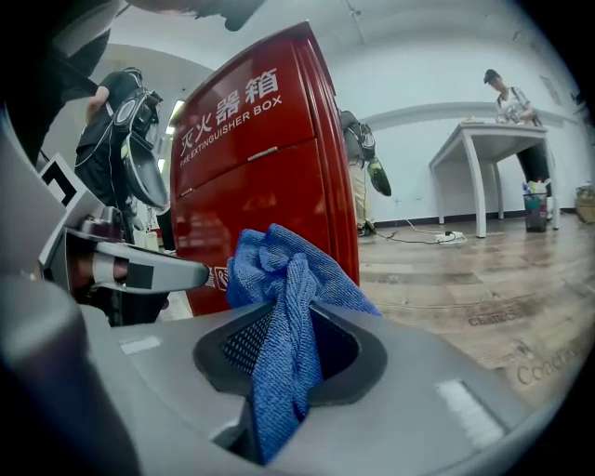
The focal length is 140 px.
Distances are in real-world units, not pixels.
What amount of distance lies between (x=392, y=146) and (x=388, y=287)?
6.073ft

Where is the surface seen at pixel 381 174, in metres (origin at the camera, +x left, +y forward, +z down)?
(-0.802, 1.138, -0.562)

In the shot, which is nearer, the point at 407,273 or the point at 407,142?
the point at 407,273

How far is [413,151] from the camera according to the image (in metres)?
1.251

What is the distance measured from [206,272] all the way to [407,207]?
1975 mm

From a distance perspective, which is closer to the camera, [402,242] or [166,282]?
[166,282]

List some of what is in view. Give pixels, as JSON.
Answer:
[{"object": "white table", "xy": [482, 139]}, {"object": "box", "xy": [260, 167]}, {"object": "person", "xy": [516, 94]}, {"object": "cloth", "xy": [278, 271]}]

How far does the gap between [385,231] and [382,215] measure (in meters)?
0.432

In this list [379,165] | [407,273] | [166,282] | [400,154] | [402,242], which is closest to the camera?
[166,282]

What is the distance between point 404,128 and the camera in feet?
4.052

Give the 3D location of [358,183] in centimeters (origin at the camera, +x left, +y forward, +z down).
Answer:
(-58.7, 121.2, -47.6)

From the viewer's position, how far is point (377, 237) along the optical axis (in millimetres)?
1101

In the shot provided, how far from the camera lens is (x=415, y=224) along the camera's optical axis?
139.8 cm

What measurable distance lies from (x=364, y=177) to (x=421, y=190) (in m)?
0.827

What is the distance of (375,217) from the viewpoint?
5.494ft

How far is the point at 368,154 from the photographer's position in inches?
46.71

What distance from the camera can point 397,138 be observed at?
51.96 inches

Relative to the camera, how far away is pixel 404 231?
112.2 cm
